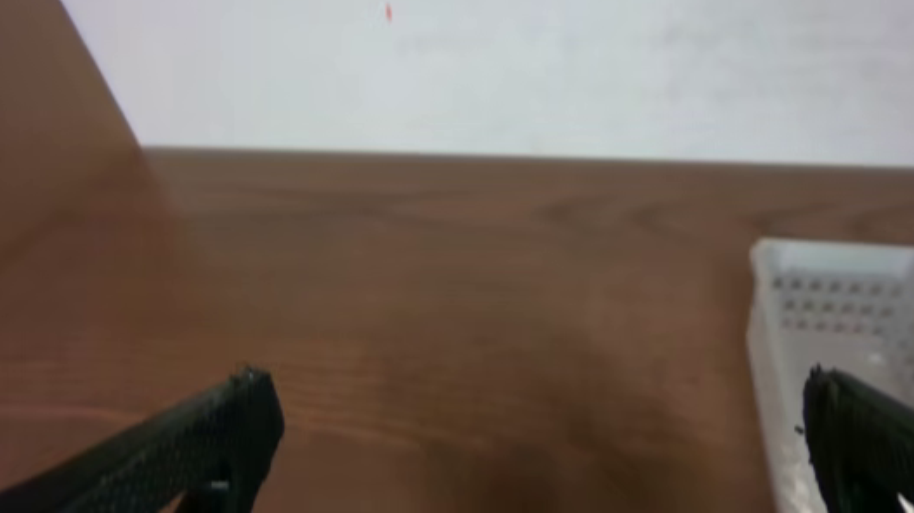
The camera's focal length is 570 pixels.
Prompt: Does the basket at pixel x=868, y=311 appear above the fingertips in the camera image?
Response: yes

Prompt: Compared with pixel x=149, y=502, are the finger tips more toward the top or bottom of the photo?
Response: top

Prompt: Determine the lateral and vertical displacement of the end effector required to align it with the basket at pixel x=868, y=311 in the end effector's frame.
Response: 9.4 inches right, then 6.9 inches down

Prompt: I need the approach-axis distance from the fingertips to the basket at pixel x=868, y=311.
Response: 10.1 inches

